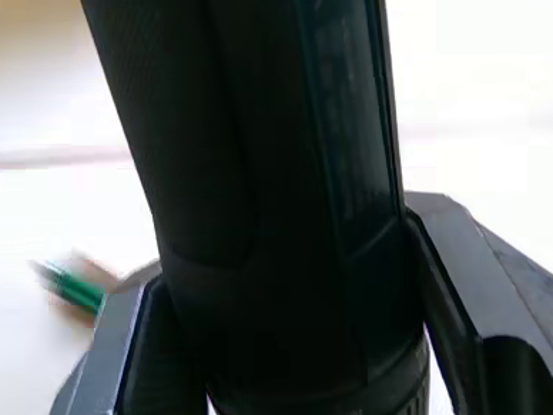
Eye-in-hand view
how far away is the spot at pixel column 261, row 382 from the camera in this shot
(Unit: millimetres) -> ~74 millimeters
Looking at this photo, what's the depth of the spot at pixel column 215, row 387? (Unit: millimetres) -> ~79 millimeters
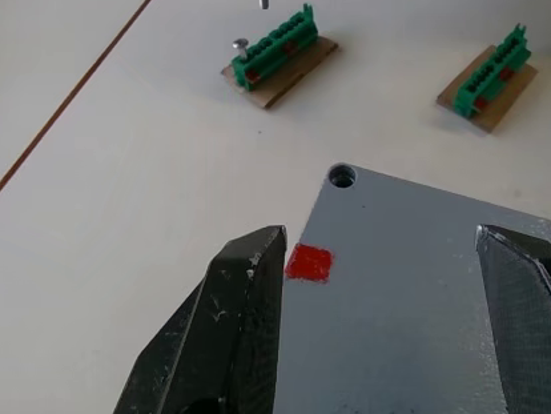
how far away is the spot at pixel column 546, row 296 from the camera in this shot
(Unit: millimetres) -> ~67 millimeters
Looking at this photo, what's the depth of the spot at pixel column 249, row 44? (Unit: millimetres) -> ~256 millimeters
